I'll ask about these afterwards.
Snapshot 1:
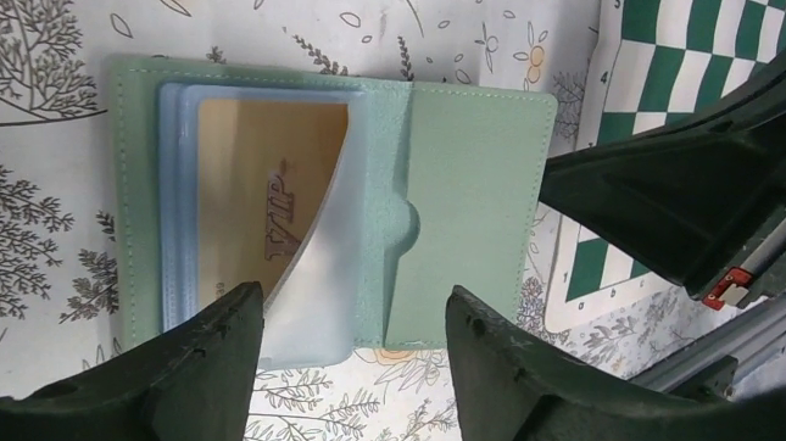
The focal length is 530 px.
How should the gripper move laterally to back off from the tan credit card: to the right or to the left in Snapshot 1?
right
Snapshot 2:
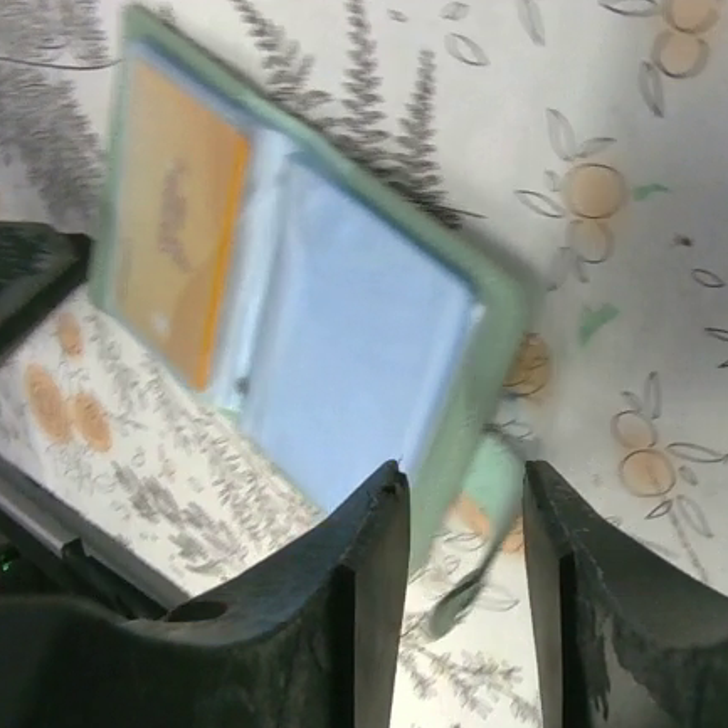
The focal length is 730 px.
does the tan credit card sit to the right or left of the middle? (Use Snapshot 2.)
left
